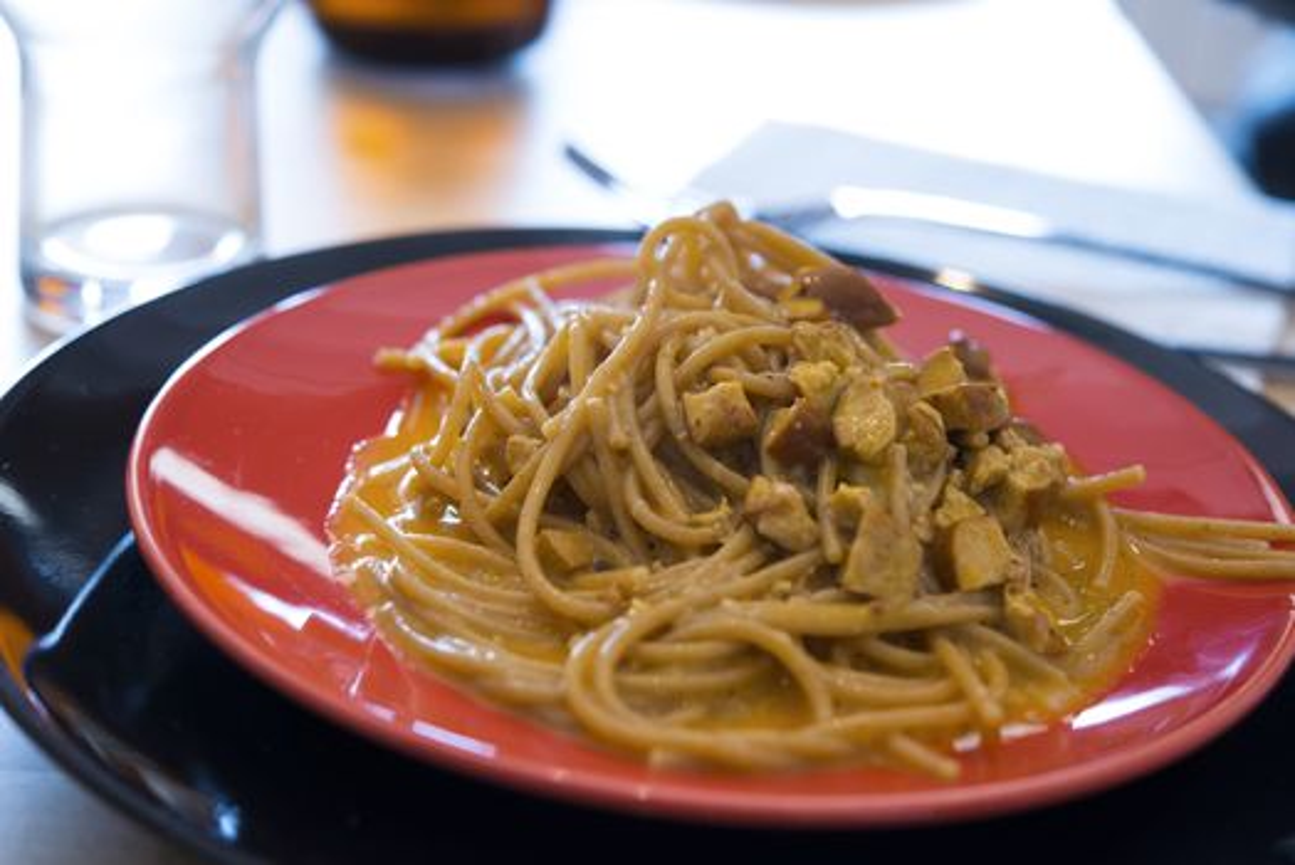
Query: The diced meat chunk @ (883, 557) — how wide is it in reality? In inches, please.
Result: 0.6 inches
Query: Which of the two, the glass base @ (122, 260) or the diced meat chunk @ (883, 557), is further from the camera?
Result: The glass base
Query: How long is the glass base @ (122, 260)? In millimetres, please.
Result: 59 millimetres
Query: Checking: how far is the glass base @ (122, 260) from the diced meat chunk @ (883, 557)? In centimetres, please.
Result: 25.5 centimetres
